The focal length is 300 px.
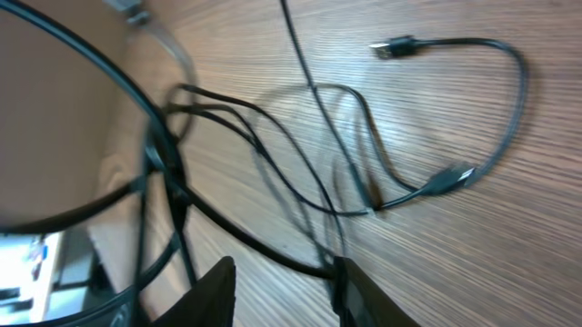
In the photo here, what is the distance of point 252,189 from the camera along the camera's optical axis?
12.41 inches

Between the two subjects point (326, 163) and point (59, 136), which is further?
point (59, 136)

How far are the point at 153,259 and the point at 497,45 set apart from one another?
504 mm

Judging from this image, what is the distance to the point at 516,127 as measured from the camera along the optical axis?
162 mm

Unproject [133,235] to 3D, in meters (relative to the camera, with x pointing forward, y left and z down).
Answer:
(0.543, 0.287, 0.135)

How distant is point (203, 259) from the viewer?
0.37m

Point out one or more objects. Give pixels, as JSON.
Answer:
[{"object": "cable", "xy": [265, 247]}]

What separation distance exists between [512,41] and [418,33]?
0.06 m

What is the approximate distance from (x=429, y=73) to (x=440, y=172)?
2.68 inches

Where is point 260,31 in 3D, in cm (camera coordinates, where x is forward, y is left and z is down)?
(34.1, 3.2, -15.3)

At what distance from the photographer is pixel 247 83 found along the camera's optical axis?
13.61 inches

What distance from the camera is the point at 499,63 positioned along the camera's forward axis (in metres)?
0.17

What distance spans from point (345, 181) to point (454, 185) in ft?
0.26

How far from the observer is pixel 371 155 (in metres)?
0.22

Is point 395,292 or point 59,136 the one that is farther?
point 59,136

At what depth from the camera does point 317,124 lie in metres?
0.26

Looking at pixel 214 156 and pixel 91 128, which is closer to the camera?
pixel 214 156

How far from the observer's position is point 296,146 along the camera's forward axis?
0.28 m
